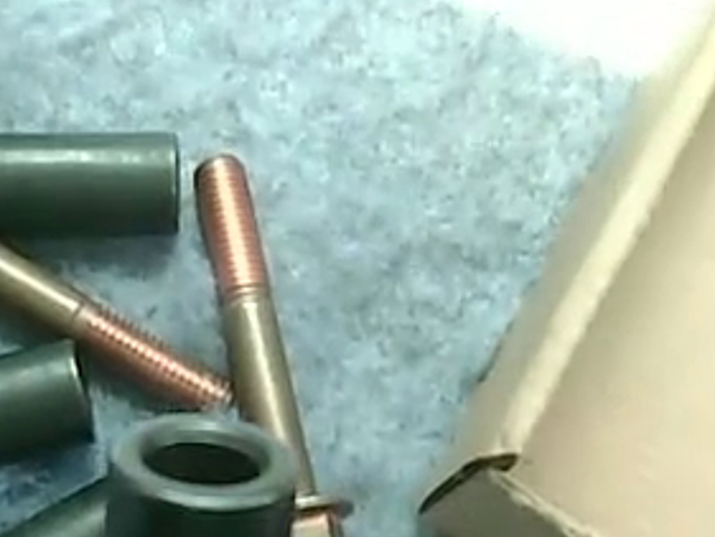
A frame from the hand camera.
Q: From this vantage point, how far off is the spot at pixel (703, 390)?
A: I'd estimate 21 cm.
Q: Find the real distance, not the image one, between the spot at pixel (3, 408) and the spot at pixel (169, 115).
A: Roughly 7 cm.
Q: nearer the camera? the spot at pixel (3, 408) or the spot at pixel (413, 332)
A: The spot at pixel (3, 408) is nearer.
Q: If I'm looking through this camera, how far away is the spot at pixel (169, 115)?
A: 22 cm from the camera.
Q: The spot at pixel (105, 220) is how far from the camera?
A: That's 20 cm.
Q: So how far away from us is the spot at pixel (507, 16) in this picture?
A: Roughly 23 cm.
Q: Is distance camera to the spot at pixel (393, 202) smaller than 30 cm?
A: yep
